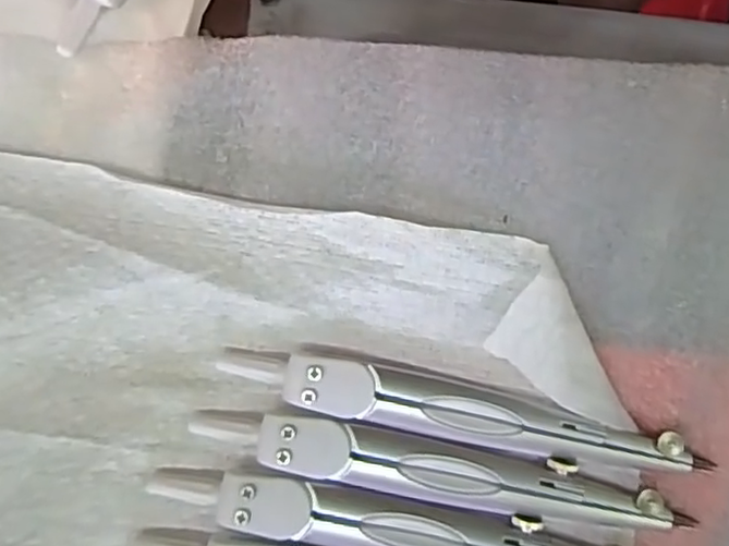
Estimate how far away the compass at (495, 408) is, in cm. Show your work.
Opposite edges: (215, 365), (715, 463)
Real size ≈ 13.3 cm
Size in the image = √((715 − 215)² + (463 − 365)²) = 510 px
Focal length ≈ 710 px
Depth = focal length × real size ÷ size in the image = 710 × 13.3 ÷ 510 = 18.5 cm
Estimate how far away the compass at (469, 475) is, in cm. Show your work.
Opposite edges: (190, 431), (687, 517)
Real size ≈ 13.0 cm
Size in the image = √((687 − 190)² + (517 − 431)²) = 504 px
Depth = focal length × real size ÷ size in the image = 710 × 13.0 ÷ 504 = 18.3 cm
